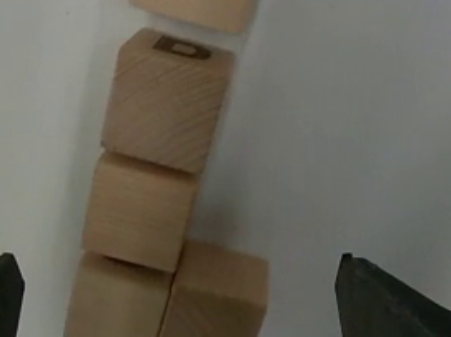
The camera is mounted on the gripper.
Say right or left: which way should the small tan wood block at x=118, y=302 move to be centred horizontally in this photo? Right.
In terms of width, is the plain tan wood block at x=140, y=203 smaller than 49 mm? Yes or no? Yes.
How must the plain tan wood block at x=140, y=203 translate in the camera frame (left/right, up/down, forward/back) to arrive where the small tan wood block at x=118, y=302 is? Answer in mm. Left: 8 mm, then down: 31 mm, then forward: 14 mm.
